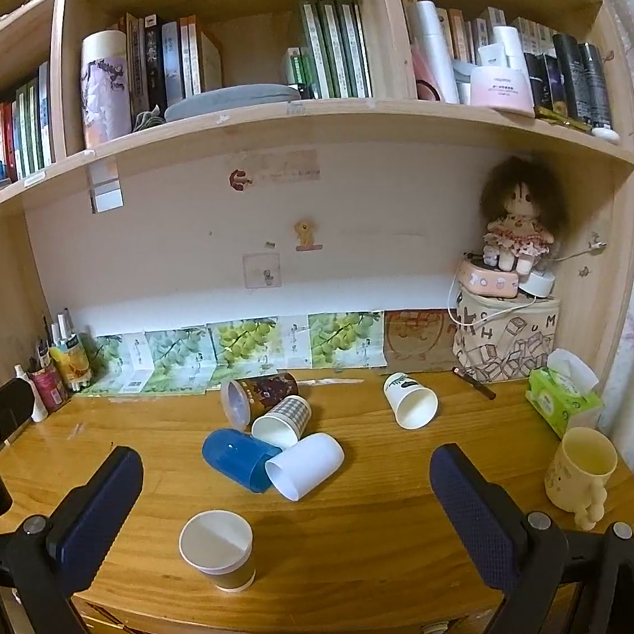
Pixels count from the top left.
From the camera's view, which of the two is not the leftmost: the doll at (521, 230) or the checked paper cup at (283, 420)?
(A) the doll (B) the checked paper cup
(A)
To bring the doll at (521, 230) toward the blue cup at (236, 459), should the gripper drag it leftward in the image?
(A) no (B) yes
(B)
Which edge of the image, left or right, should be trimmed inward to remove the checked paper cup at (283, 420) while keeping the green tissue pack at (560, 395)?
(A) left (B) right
(A)
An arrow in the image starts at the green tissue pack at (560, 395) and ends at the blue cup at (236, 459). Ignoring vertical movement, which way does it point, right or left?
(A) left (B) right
(A)
